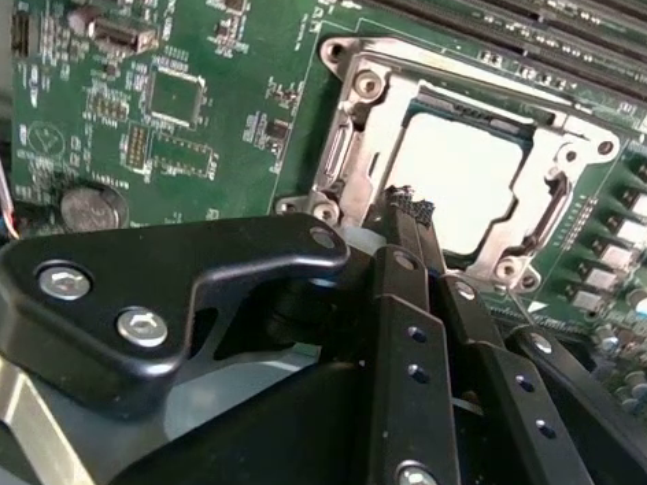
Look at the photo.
> Looking at this photo, what's the depth of pixel x=436, y=326? No need to be exact.
98 mm
> Range to pixel x=346, y=424? No need to be exact.
77 mm
> How far does pixel x=288, y=234 lie from the point of view of this shot? No need to be exact.
109 mm
> State how much farther from the camera pixel x=487, y=237 is than pixel x=235, y=252. No need to be exact.
90 mm
